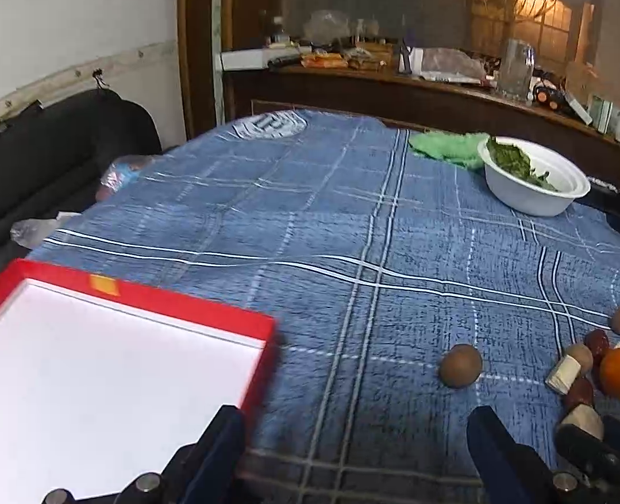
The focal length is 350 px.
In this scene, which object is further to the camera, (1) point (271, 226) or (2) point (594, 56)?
(2) point (594, 56)

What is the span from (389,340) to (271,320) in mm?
74

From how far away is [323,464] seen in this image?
14.5 centimetres

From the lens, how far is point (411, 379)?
0.600ft

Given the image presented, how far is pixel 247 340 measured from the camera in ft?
0.664

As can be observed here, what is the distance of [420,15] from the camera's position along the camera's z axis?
82.4 cm

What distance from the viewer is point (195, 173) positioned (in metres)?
0.437

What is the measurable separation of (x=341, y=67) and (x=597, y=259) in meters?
0.762

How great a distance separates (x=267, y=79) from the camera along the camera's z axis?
3.173ft

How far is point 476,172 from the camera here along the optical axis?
44.3cm

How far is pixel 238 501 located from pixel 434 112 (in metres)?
0.805

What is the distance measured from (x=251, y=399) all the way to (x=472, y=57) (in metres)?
1.038

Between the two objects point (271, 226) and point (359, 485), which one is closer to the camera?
point (359, 485)

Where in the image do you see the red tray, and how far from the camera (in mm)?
(73, 364), 186 mm

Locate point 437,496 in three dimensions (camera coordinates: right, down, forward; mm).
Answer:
(56, 110, 126)

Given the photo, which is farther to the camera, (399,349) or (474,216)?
(474,216)

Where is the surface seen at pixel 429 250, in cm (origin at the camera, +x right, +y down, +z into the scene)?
(9.5, -0.3, 27.3)

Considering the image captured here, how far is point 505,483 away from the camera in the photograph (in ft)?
0.211
